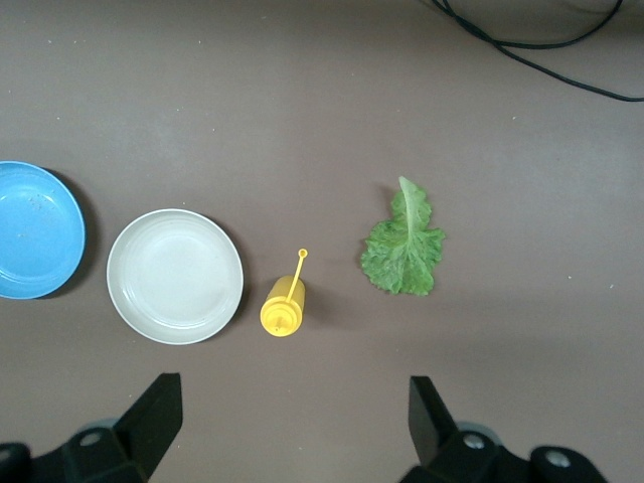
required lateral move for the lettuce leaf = right
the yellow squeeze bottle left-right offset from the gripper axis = left by 4 centimetres
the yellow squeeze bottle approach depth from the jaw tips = 26 centimetres
